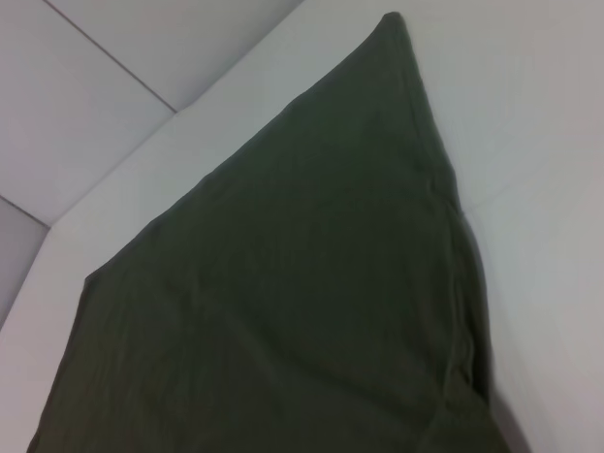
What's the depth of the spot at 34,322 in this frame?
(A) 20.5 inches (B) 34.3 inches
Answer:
B
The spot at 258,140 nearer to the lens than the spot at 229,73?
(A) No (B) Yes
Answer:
B
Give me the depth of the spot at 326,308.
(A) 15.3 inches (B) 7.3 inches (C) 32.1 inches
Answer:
A
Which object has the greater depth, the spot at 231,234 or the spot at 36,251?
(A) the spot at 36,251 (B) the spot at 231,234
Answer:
A
